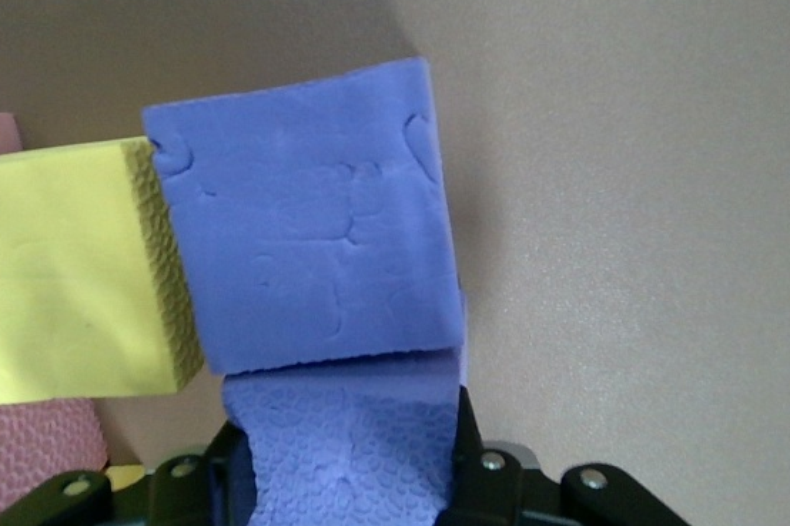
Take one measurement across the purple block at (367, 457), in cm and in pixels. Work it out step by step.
Actual size ≈ 4.5 cm
Endpoints: (254, 469), (451, 449)
Apparent size = √((451 - 254)² + (469 - 449)²) = 198 px
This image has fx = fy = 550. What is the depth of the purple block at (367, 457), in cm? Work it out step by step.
Depth = focal length × actual size / apparent size = 550 × 4.5 / 198 = 12.5 cm
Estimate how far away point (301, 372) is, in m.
0.123
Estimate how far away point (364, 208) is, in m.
0.113
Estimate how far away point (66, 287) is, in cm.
12.2
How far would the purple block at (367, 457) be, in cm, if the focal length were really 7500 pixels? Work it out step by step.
Depth = focal length × actual size / apparent size = 7500 × 4.5 / 198 = 170.5 cm
